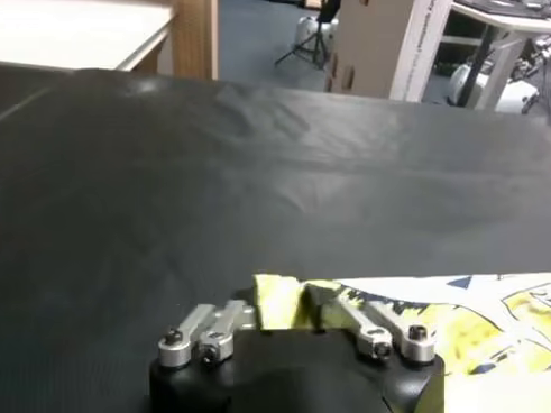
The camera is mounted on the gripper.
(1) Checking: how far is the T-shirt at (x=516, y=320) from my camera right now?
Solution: About 22.1 cm.
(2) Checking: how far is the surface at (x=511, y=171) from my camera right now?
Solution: About 39.5 cm.
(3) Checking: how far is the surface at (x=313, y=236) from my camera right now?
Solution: About 28.1 cm.
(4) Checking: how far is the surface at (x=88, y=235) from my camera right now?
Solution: About 25.4 cm.
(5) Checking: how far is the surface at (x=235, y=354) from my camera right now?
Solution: About 15.9 cm.
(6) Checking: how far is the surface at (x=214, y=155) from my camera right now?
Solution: About 35.7 cm.
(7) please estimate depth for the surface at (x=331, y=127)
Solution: About 43.1 cm.
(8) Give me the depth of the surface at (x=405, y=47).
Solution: About 105.3 cm.
